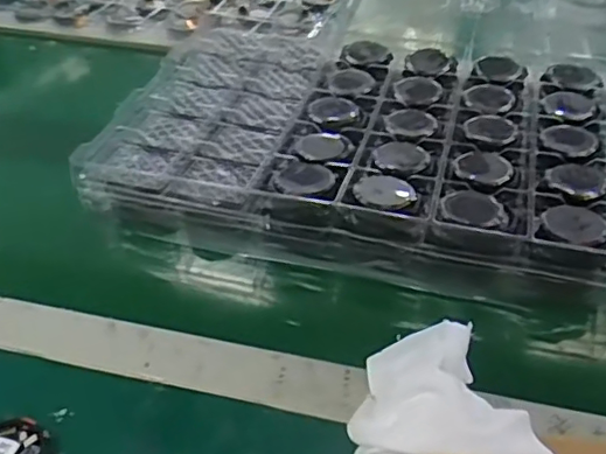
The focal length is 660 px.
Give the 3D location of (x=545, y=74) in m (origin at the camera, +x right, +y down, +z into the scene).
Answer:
(0.240, -0.151, 0.646)

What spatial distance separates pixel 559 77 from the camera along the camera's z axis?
640mm

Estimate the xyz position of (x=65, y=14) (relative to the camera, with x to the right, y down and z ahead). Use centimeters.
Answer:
(-30.0, -26.9, 84.7)

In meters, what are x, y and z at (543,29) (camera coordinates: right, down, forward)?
(0.303, -0.248, 0.824)

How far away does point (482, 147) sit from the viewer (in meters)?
0.556

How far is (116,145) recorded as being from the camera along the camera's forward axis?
57.1cm

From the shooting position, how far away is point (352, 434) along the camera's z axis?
38.1 centimetres

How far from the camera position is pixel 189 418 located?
41.0 centimetres

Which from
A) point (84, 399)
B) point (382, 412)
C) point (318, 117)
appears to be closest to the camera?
point (382, 412)

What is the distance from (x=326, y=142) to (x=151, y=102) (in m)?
0.187

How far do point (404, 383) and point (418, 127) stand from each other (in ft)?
0.954

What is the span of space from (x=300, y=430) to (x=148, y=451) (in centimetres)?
9.0

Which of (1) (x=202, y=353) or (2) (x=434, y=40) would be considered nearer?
(1) (x=202, y=353)

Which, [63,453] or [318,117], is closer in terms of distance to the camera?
[63,453]

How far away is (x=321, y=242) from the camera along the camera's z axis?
1.707 ft

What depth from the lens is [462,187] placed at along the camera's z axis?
517 mm

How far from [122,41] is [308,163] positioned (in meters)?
0.404

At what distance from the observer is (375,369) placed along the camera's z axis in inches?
15.73

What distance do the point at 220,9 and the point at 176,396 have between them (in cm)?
56.7

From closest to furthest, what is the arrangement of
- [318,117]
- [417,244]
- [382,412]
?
[382,412]
[417,244]
[318,117]

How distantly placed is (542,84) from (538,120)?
0.065 meters

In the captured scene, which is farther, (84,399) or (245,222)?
(245,222)

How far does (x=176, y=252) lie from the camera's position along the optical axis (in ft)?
1.879
